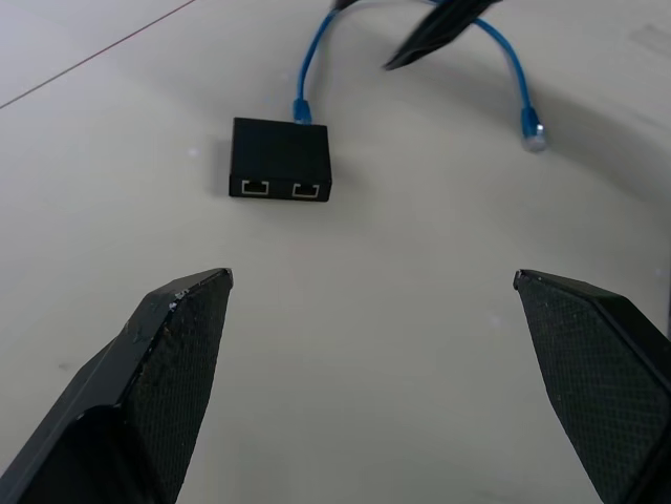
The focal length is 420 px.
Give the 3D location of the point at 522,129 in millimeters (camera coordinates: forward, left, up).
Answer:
(270, -123, 82)

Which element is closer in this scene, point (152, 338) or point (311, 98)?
point (152, 338)

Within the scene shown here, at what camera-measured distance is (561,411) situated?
0.269 feet

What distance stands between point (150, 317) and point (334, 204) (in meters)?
0.148

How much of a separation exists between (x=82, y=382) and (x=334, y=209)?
15.7 cm

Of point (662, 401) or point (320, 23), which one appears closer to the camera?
point (662, 401)

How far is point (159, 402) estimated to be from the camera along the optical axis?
2.49 inches

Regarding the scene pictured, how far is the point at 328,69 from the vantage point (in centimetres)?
25.7

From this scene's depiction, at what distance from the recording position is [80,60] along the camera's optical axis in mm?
232

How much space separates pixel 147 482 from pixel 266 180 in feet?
0.494

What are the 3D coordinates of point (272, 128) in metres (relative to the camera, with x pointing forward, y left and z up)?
(0.212, 0.032, 0.064)

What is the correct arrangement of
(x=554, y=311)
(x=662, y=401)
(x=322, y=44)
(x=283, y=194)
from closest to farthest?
1. (x=662, y=401)
2. (x=554, y=311)
3. (x=283, y=194)
4. (x=322, y=44)

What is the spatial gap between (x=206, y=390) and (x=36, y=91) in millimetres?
213

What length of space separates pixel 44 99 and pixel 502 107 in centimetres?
27.2

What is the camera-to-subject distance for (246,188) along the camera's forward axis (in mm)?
197

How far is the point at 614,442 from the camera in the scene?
65 millimetres

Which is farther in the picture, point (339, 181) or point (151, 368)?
point (339, 181)

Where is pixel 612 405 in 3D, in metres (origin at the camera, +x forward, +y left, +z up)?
(0.066, -0.045, -0.024)

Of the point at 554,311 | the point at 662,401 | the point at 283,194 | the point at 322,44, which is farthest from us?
the point at 322,44

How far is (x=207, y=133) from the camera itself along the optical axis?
0.711 feet

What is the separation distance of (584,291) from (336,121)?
0.613 ft

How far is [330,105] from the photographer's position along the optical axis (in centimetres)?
24.2

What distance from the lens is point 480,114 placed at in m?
0.268
